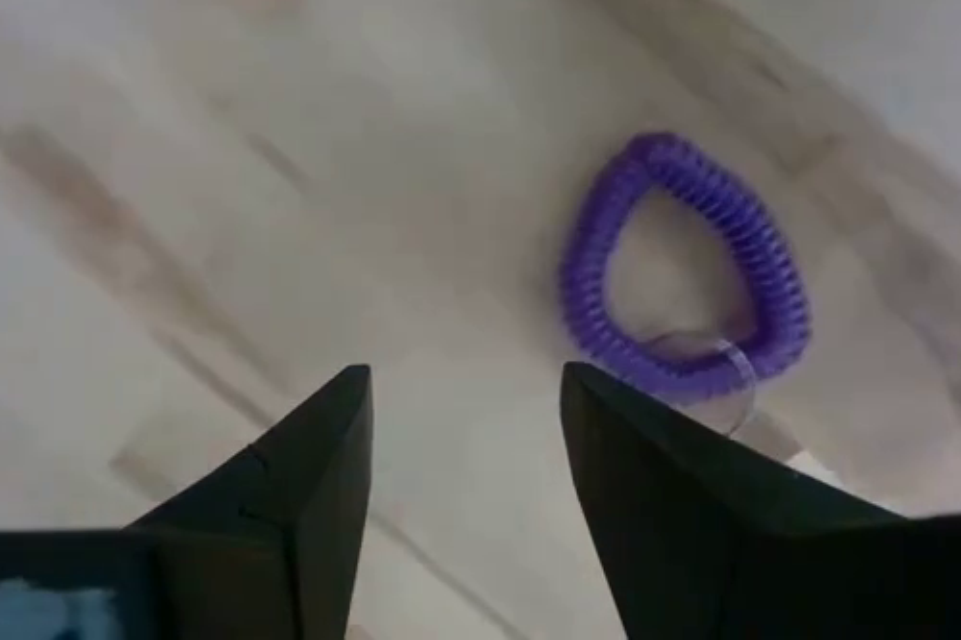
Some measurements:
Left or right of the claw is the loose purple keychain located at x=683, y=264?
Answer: Right
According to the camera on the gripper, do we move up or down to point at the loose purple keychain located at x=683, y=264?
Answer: Up
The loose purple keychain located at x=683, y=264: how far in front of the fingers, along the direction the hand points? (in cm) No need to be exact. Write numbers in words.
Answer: Two centimetres
